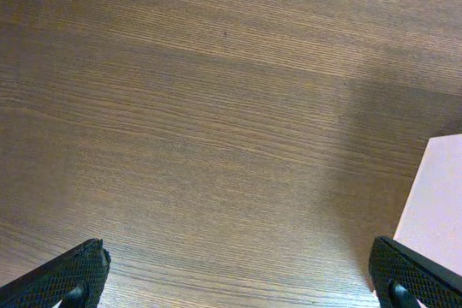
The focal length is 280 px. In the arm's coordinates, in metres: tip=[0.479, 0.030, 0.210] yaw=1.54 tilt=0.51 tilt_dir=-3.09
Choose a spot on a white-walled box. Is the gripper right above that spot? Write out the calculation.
White-walled box: pixel (457, 189)
Where the gripper would land: (247, 194)
Offset right in the image ≈ 0.182 m
Offset up in the image ≈ 0.014 m
Image right, in the arm's axes = (cos(yaw), sin(yaw)) = (cos(1.54), sin(1.54)) = (0.031, 1.000)
Image up, in the arm's axes = (-sin(yaw), cos(yaw)) = (-1.000, 0.031)
Move = offset right × image right + offset up × image up = 0.182 × (0.031, 1.000) + 0.014 × (-1.000, 0.031) = (-0.008, 0.182) m
Target = tip + move = (0.479, 0.030) + (-0.008, 0.182) = (0.471, 0.212) m
Length of the move = √((-0.008)² + 0.182²) = 0.182 m
Lined up (within 0.02 m)? 0.182 ≥ 0.02, so no
